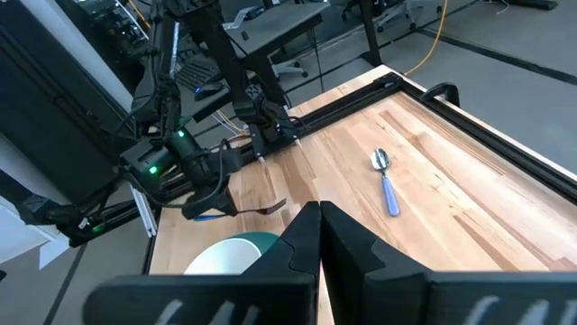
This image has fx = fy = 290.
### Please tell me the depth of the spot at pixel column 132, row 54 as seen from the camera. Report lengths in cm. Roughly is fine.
The spot at pixel column 132, row 54 sits about 356cm away.

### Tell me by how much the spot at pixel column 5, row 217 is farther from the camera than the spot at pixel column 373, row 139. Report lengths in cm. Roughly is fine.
Something like 194cm.

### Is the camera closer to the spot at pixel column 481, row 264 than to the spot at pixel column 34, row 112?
yes

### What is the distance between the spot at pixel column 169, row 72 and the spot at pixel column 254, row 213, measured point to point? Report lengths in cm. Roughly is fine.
33cm

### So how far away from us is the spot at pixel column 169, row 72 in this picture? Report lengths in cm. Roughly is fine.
Looks like 48cm.

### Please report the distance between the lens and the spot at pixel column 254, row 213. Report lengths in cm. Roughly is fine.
The depth is 65cm.

